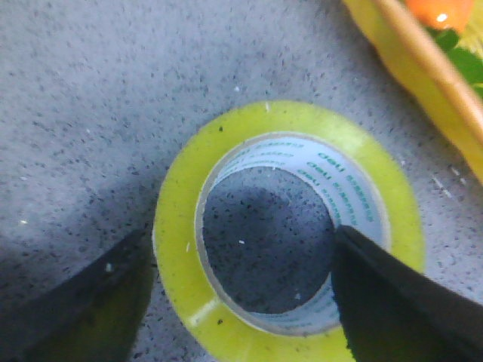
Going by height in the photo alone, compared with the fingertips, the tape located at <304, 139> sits higher.
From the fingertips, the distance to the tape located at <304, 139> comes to 6.8 cm.
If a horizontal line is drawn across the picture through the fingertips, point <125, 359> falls below it.
